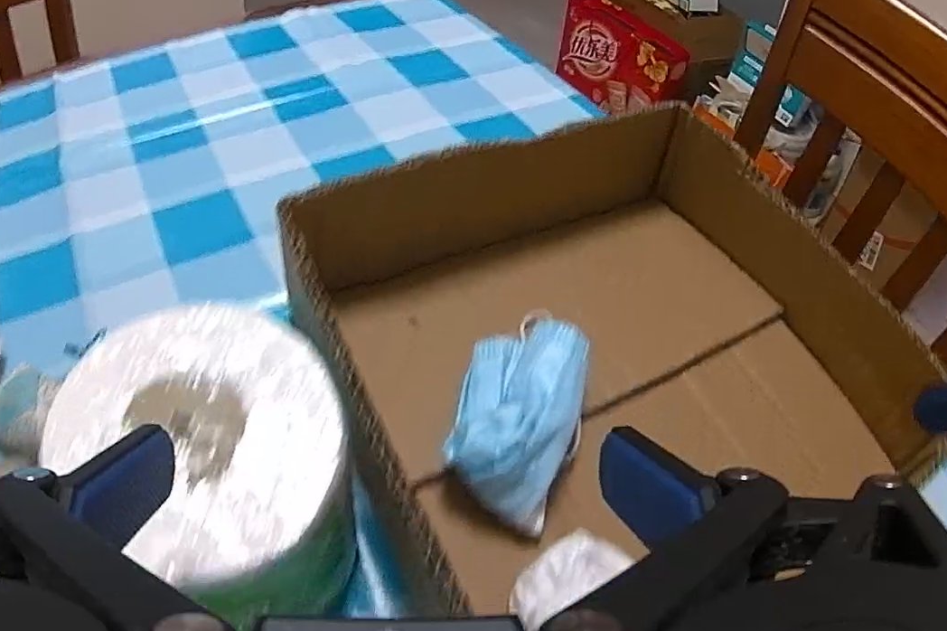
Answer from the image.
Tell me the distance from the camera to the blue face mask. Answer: 256 mm
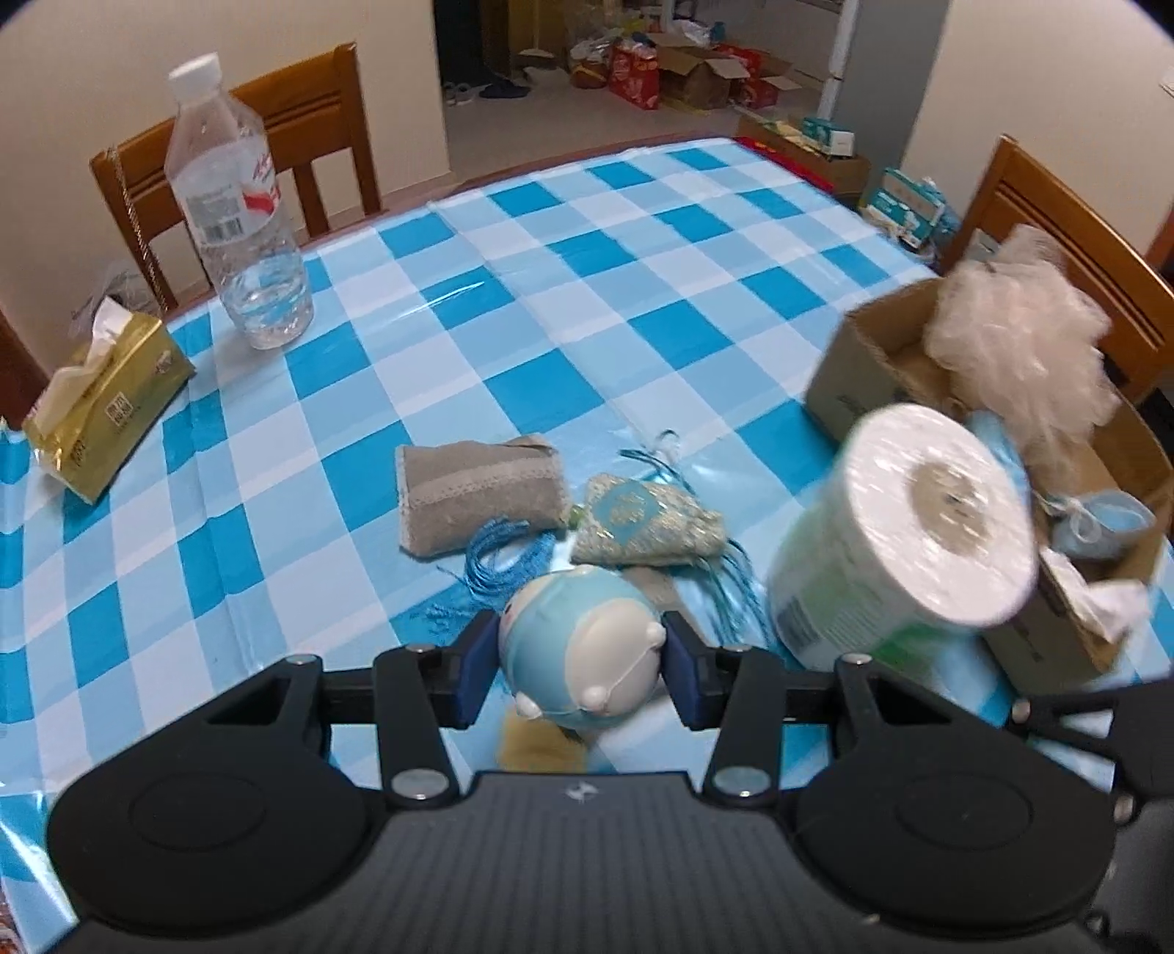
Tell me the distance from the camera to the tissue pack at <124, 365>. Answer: 274 mm
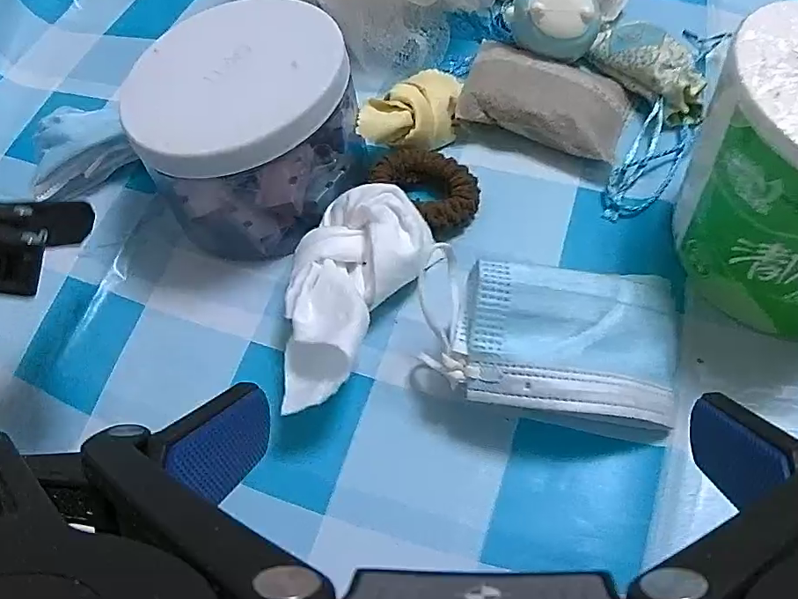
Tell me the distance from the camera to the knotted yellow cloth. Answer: 294 mm
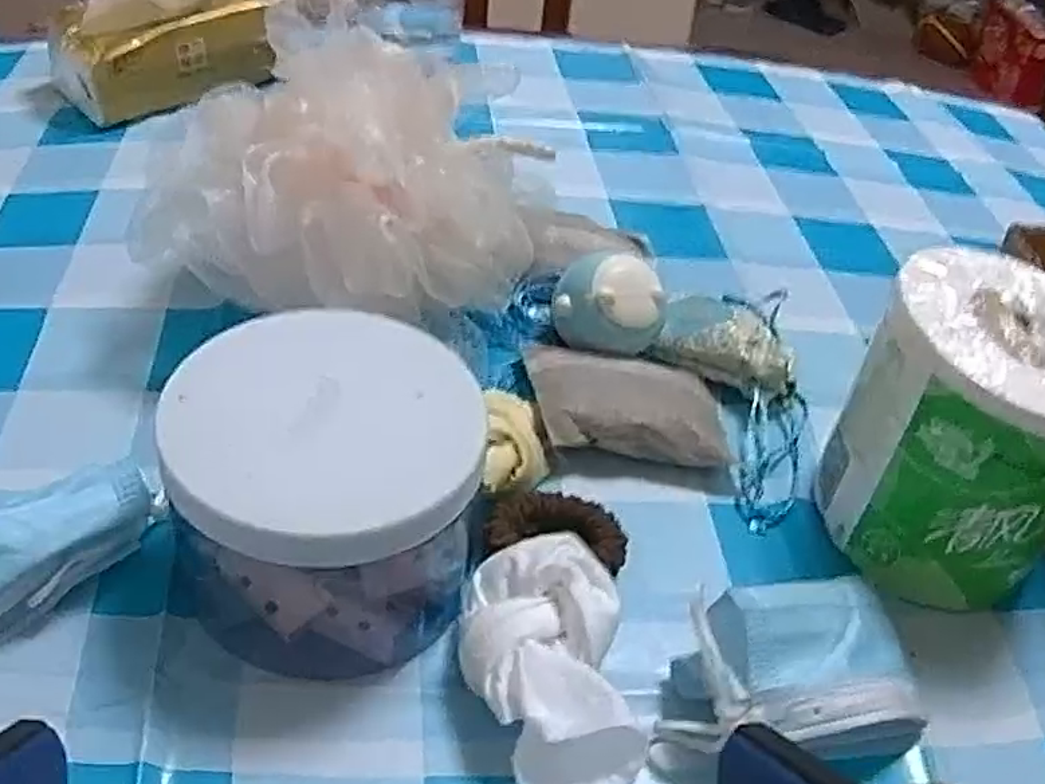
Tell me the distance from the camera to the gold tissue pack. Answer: 547 mm
